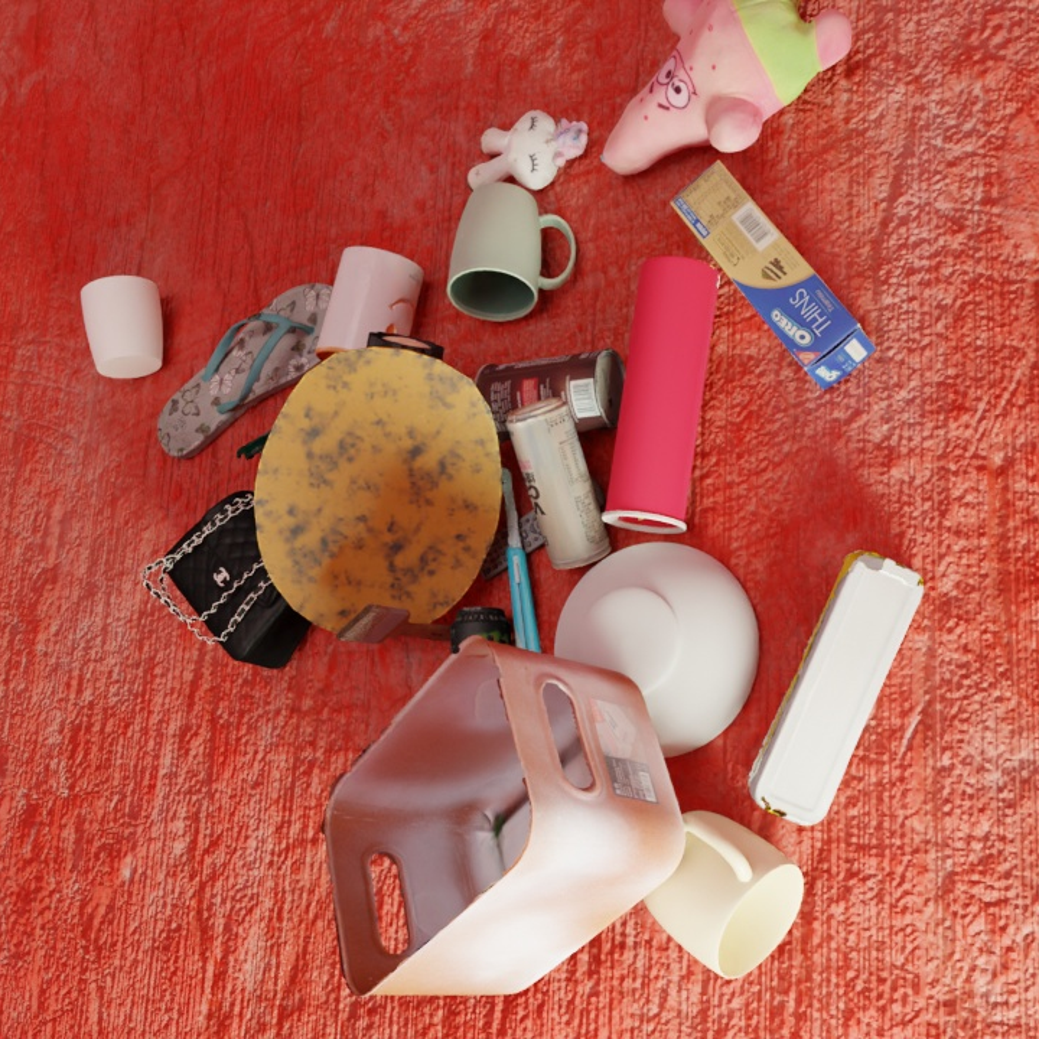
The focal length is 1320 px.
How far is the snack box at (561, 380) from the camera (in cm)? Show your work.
Opposite edges: (476, 386), (623, 366)
Real size across the view ≈ 12.8 cm
Size in the image = sqrt((623 - 476)^2 + (386 - 366)^2) = 148 px
Distance = focal length * real size / size in the image = 1320 * 12.8 / 148 = 114.2 cm
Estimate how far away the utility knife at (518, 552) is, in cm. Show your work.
Opposite edges: (503, 469), (528, 650)
Real size across the view ≈ 15.9 cm
Size in the image = sqrt((528 - 503)^2 + (650 - 469)^2) = 183 px
Distance = focal length * real size / size in the image = 1320 * 15.9 / 183 = 114.7 cm
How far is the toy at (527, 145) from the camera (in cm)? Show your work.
Opposite edges: (480, 144), (587, 144)
Real size across the view ≈ 10.0 cm
Size in the image = 587 - 480 = 107 px
Distance = focal length * real size / size in the image = 1320 * 10.0 / 107 = 123.4 cm
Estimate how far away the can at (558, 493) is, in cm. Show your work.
Opposite edges: (533, 402), (585, 567)
Real size across the view ≈ 14.4 cm
Size in the image = sqrt((585 - 533)^2 + (567 - 402)^2) = 173 px
Distance = focal length * real size / size in the image = 1320 * 14.4 / 173 = 109.9 cm
